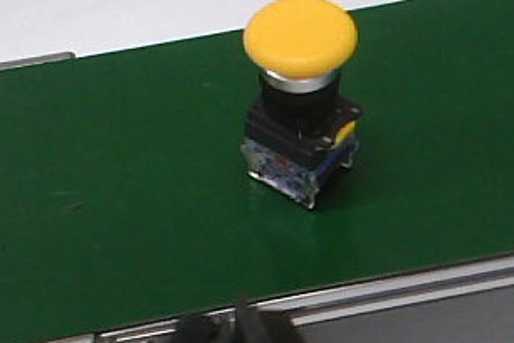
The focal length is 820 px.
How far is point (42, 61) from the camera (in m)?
0.39
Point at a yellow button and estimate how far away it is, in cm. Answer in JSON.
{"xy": [303, 37], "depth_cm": 26.5}
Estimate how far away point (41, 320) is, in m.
0.30
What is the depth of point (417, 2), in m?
0.40
